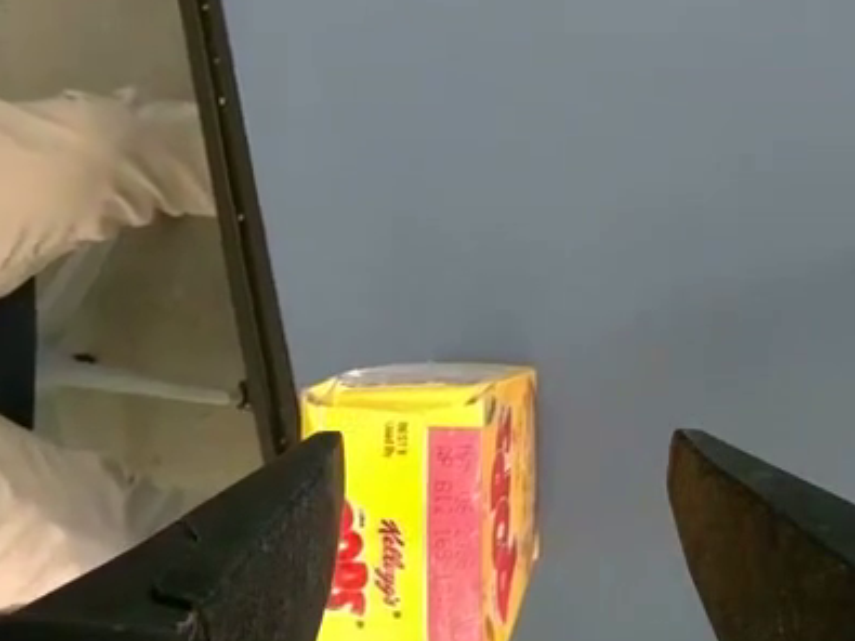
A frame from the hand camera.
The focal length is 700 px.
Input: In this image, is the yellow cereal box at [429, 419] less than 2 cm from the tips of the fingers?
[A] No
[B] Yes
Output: A
